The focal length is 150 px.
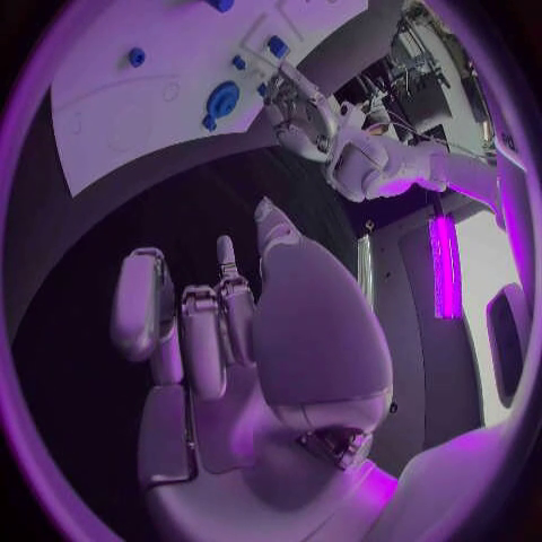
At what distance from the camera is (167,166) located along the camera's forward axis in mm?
240

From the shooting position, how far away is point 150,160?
190 millimetres

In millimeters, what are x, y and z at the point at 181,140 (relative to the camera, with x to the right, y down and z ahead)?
(-151, -184, 205)

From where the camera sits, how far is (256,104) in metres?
0.265

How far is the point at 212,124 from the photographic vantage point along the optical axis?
0.213 meters

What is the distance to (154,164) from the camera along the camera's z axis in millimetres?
203

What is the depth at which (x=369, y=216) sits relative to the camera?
2.202 metres

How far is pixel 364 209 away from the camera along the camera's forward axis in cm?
219.7

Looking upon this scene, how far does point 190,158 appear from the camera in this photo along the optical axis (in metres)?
0.283

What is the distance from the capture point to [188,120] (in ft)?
0.584

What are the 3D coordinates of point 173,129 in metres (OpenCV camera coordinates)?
(-0.146, -0.177, 0.170)

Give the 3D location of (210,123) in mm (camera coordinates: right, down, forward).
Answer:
(-100, -209, 209)
